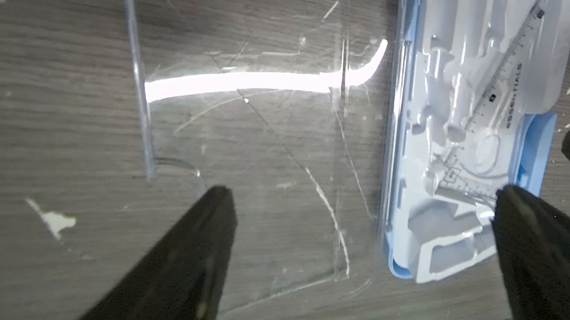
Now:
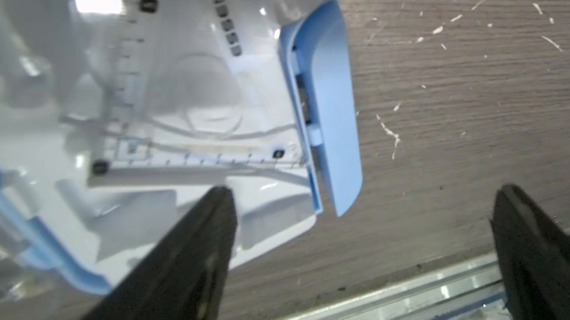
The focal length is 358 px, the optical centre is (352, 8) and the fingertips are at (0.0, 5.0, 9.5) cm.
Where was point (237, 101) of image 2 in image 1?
[495, 154]
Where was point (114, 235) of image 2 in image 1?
[423, 230]
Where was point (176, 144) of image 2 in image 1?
[464, 177]
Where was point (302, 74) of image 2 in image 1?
[524, 143]
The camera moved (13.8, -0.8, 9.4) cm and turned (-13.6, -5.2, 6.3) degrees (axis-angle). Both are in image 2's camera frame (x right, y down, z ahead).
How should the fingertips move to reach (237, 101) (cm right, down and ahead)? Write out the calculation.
Same point in image 1: (495, 154)
Lens distortion: small
Without the rotation = (495, 154) rotated by (13.6, 5.2, -6.3) degrees = (535, 49)
Shift in x = 535 - 237 = 298 px
Pixels from centre = 535 - 352 = 183 px
Depth = (focal length * move right - pixels from centre * move ahead) / shift = (358 * 13.8 - 183 * 9.4) / 298 = (4940.4 - 1720.2) / 298 = 3220.2 / 298 = 10.8 cm
Right of the camera ~ -3.5 cm
Down from the camera ~ 2.6 cm
Offset = (right, down, depth) - fingertips = (-3.5, 2.6, 10.8) - (0.0, 5.0, 9.5) = (-3.5, -2.4, 1.3) cm
Would closing now pinch that exact spot? no
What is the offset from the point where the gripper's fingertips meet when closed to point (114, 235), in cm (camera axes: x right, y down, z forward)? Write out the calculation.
Same point in image 1: (423, 230)
Lens distortion: small
Without the rotation = (423, 230) rotated by (13.6, 5.2, -6.3) degrees = (466, 120)
Shift in x = 466 - 114 = 352 px
Pixels from centre = 466 - 352 = 114 px
Depth = (focal length * move right - pixels from centre * move ahead) / shift = (358 * 13.8 - 114 * 9.4) / 352 = (4940.4 - 1071.6) / 352 = 3868.8 / 352 = 11.0 cm
Right of the camera ~ -7.4 cm
Down from the camera ~ 6.6 cm
Offset = (right, down, depth) - fingertips = (-7.4, 6.6, 11.0) - (0.0, 5.0, 9.5) = (-7.4, 1.6, 1.5) cm
Would closing now pinch that exact spot? no
